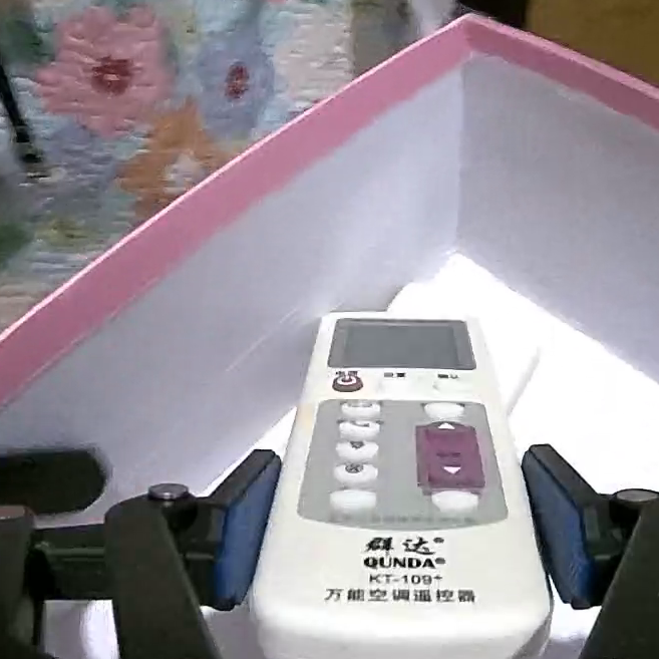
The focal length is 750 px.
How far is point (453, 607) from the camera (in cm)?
9.9
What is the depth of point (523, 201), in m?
0.243
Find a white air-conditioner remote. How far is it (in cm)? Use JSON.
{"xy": [399, 558], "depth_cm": 10.8}
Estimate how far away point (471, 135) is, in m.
0.239
